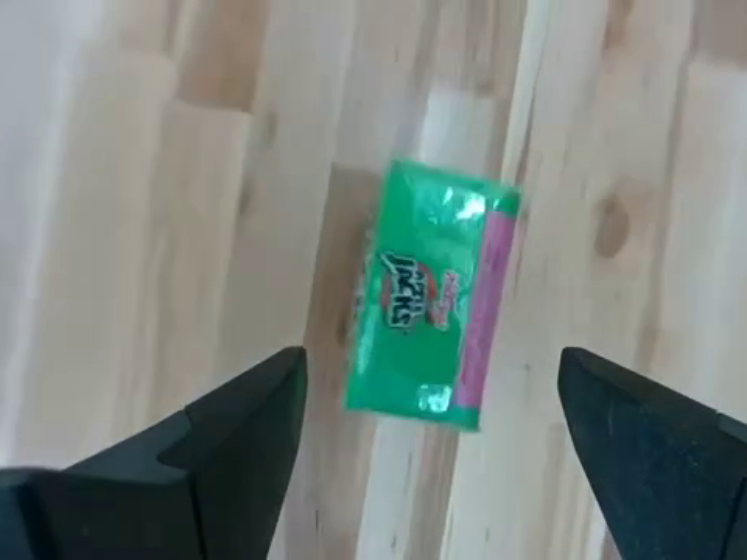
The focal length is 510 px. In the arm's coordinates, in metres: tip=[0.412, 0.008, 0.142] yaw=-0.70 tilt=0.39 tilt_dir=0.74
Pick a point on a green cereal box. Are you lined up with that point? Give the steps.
Green cereal box: at (438, 259)
Where the gripper would land: (425, 357)
Error right in the image ≈ 0.004 m
Error up in the image ≈ 0.027 m
Image right, in the arm's axes = (cos(yaw), sin(yaw)) = (cos(-0.70), sin(-0.70)) = (0.765, -0.644)
Image up, in the arm's axes = (-sin(yaw), cos(yaw)) = (0.644, 0.765)
Move = error right × image right + error up × image up = 0.004 × (0.765, -0.644) + 0.027 × (0.644, 0.765) = (0.020, 0.018) m
Target = tip + move = (0.412, 0.008) + (0.020, 0.018) = (0.432, 0.026) m
Distance to move = √(0.020² + 0.018²) = 0.027 m
Lined up (within 0.02 m)? 0.027 ≥ 0.02, so no
